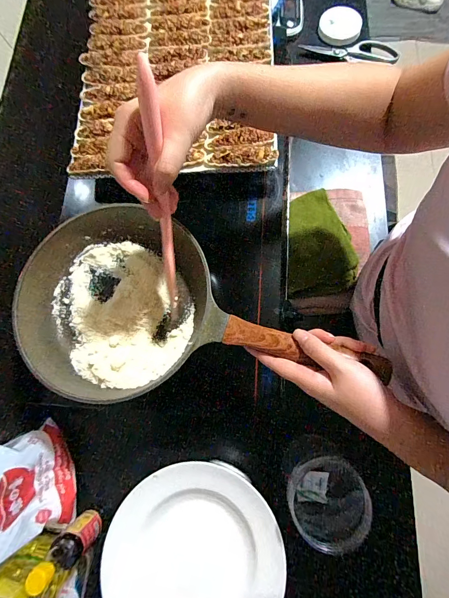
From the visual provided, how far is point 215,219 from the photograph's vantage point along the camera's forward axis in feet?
1.781

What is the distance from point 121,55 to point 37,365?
51.1 cm

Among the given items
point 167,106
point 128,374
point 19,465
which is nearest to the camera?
point 167,106

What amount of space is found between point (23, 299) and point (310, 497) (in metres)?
0.490

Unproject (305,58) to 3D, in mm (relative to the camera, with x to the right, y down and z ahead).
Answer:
(175, -523, 630)

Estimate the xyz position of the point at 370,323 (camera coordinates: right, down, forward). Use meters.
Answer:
(0.197, 0.030, 0.422)

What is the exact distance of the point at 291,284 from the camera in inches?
21.42

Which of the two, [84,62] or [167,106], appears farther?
[84,62]

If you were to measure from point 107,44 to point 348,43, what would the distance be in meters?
0.496

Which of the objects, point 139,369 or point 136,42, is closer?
point 139,369

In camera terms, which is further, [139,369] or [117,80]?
[117,80]

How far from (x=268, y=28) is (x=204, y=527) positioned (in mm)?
762

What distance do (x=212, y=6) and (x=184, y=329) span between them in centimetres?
56.8

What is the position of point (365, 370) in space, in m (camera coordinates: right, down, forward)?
(0.134, 0.064, 0.300)

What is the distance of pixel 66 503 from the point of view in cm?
51.9

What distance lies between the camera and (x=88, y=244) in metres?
0.467

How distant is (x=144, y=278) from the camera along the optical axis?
43.9 centimetres

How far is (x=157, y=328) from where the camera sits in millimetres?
445

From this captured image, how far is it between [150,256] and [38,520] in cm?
40.0

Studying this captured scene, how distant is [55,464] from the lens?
523 mm

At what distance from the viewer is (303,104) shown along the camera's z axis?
0.295m

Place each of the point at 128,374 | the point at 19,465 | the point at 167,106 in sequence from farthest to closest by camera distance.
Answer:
the point at 19,465 → the point at 128,374 → the point at 167,106

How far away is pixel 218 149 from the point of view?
460mm
